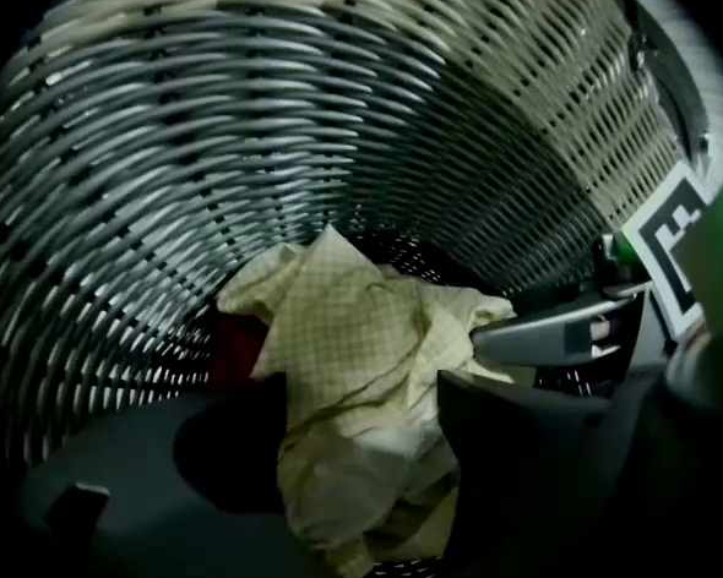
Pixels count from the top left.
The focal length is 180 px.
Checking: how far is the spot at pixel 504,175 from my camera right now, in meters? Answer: ~0.112m
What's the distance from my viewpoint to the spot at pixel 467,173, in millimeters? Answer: ~120mm
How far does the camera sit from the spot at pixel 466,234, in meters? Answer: ~0.174m
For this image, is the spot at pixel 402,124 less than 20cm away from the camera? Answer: yep
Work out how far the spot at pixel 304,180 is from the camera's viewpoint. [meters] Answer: ~0.099m
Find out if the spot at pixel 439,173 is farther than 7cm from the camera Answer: yep
